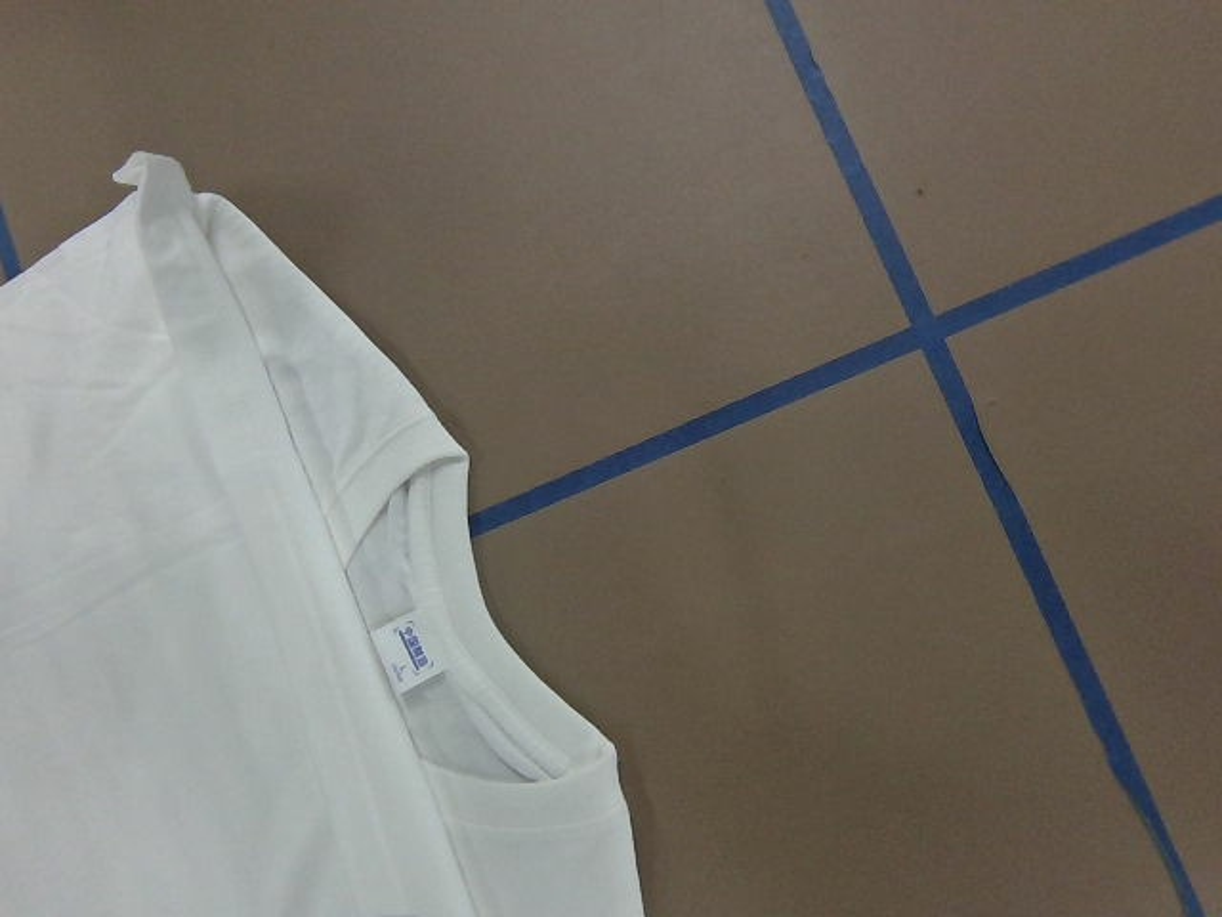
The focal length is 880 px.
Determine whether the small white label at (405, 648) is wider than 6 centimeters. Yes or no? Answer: no
